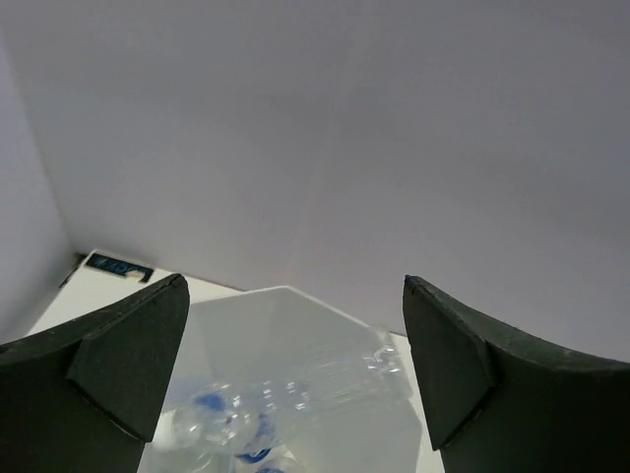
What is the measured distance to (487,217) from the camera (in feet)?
1.56

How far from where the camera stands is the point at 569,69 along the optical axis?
13.63 inches

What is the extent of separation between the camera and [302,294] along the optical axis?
34.3 centimetres

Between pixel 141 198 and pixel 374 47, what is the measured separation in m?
0.38

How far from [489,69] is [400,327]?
438mm

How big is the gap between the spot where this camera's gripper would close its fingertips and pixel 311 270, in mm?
454

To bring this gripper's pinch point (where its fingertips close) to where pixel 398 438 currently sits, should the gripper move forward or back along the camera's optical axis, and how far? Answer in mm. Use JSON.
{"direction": "forward", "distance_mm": 147}

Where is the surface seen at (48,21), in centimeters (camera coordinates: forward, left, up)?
(39.9, 27.0, 22.8)

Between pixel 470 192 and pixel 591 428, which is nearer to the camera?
pixel 591 428

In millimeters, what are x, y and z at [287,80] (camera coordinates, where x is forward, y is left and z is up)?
(400, 20, 166)

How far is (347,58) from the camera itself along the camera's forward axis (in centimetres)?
37.4

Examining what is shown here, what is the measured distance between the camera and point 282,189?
0.50 meters

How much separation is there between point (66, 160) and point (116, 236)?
0.473 ft

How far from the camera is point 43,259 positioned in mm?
602

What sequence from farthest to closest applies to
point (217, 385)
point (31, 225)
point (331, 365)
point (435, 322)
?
point (31, 225)
point (217, 385)
point (331, 365)
point (435, 322)

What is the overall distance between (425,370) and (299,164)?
37.7 centimetres

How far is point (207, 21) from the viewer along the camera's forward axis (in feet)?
1.22

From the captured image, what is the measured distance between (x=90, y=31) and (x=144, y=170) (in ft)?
0.57

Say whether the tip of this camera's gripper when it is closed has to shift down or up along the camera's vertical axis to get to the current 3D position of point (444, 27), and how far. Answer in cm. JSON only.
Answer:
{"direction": "up", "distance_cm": 20.6}

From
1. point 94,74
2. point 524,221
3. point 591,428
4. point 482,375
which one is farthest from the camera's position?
point 524,221

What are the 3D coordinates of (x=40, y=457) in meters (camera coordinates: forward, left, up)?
(0.072, 0.050, -0.041)

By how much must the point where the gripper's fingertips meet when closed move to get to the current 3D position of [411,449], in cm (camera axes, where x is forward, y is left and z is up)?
(12.8, -8.1, -13.5)

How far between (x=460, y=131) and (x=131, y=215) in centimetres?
47.3

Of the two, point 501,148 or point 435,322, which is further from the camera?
point 501,148

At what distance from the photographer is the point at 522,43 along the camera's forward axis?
1.111 feet

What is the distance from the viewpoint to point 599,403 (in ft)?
0.16

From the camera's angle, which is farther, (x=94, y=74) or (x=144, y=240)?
(x=144, y=240)
